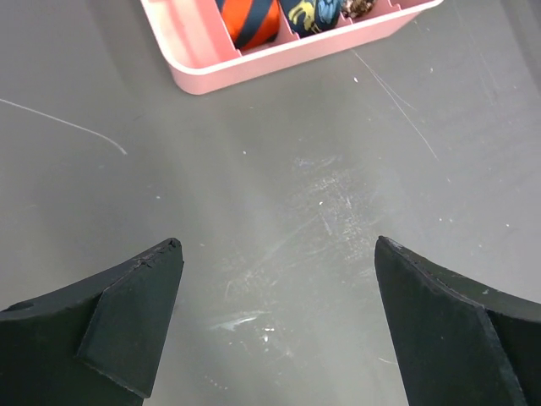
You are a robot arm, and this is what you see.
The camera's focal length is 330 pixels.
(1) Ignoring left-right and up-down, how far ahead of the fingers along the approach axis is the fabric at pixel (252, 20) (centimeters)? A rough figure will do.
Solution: 25 centimeters
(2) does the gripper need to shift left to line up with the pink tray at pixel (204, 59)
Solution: yep
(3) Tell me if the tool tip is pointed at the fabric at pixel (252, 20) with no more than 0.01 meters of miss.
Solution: nope
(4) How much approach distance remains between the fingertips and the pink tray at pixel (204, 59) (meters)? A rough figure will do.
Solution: 0.27 meters
